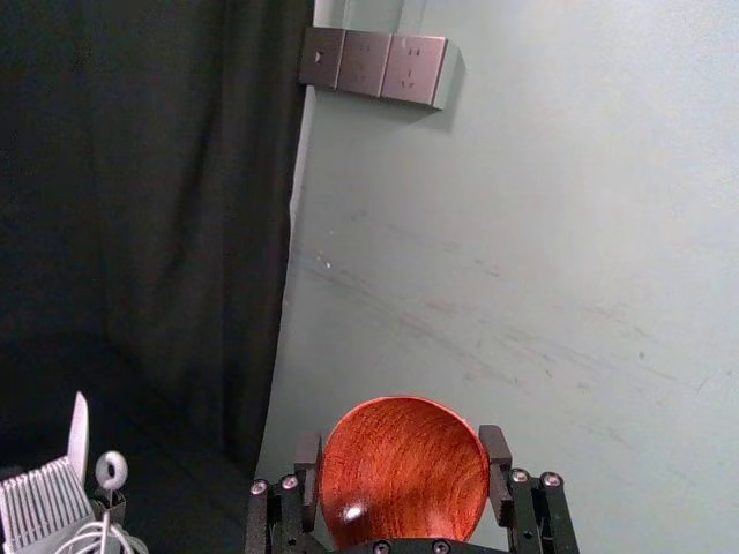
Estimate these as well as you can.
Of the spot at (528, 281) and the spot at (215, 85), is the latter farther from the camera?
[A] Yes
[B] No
[A] Yes

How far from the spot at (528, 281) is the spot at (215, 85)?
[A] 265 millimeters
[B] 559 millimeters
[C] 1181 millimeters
[B] 559 millimeters

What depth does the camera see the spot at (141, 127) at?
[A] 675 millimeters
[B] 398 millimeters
[A] 675 millimeters

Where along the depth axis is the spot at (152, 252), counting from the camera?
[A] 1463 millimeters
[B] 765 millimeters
[B] 765 millimeters

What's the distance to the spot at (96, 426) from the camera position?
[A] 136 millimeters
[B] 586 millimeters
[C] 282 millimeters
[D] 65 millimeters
[B] 586 millimeters

